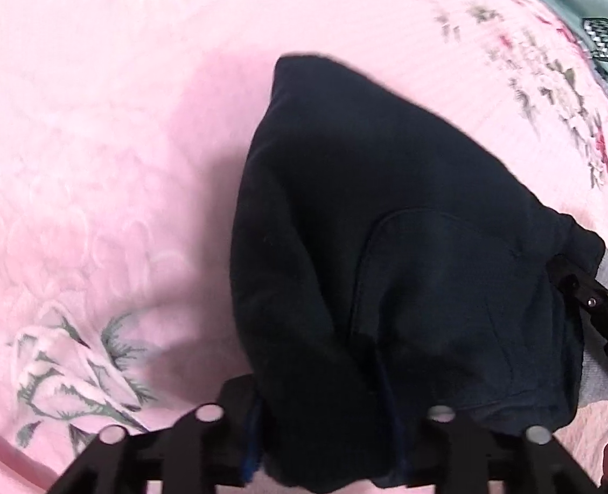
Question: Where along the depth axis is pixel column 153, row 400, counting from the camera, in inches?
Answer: 4.6 in.

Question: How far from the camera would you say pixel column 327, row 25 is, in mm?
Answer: 189 mm.

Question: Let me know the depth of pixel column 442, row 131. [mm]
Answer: 123 mm.

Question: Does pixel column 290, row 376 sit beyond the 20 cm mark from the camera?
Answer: No.

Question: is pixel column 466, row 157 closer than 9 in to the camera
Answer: Yes.

